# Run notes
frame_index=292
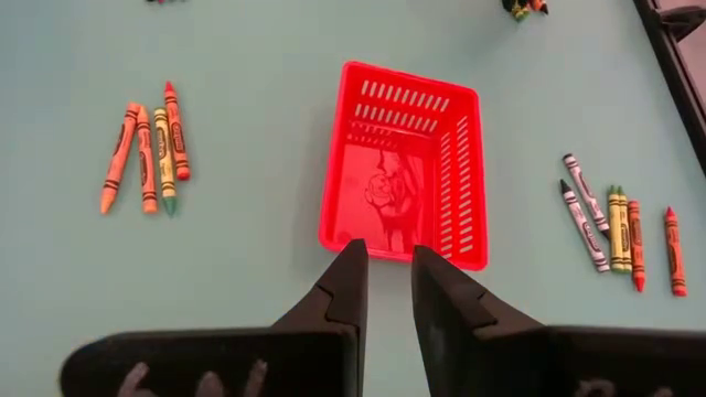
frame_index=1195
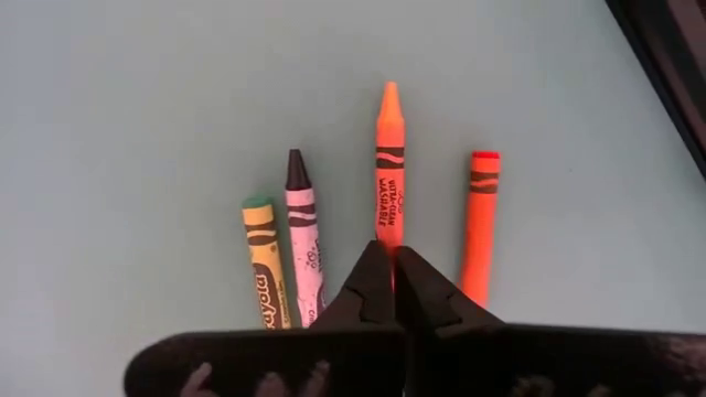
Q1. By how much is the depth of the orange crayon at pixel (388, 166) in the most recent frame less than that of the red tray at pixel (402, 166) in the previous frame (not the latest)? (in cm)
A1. 22.2 cm

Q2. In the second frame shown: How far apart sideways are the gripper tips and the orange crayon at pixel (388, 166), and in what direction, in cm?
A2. 0.2 cm left

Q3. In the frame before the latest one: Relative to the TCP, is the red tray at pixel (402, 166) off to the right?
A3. Yes

